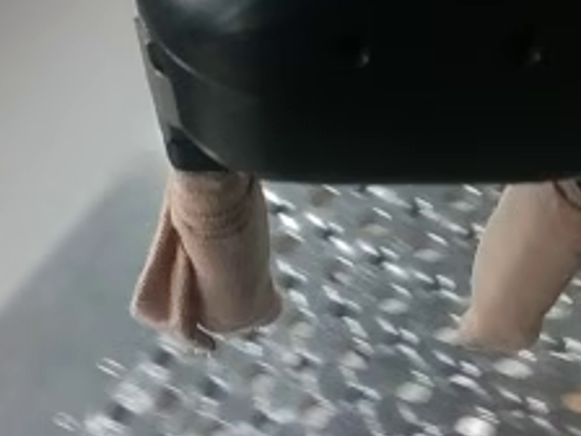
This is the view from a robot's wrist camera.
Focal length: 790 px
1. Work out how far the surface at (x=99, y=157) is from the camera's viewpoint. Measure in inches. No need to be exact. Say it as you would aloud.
twelve inches
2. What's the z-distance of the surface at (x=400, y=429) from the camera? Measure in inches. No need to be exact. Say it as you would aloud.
eight inches
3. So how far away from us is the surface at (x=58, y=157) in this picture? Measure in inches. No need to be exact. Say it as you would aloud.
twelve inches
